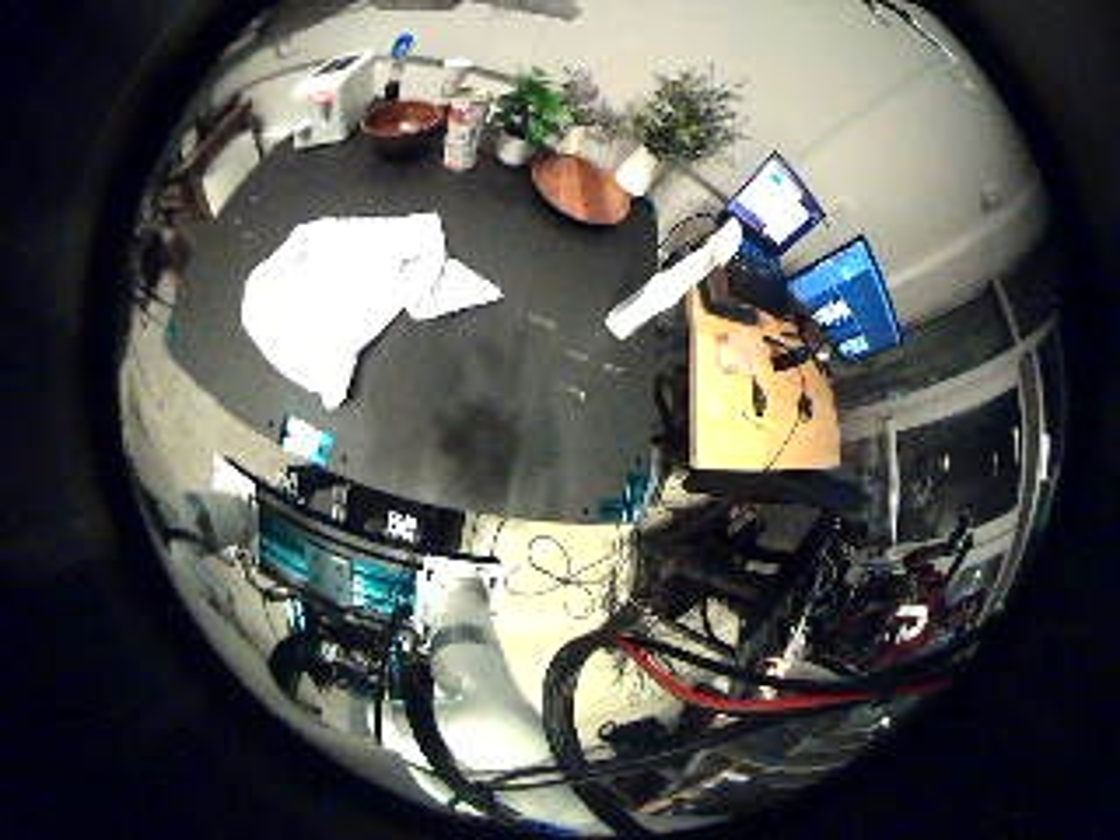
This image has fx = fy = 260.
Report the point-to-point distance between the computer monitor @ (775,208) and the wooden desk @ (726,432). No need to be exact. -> 65 cm
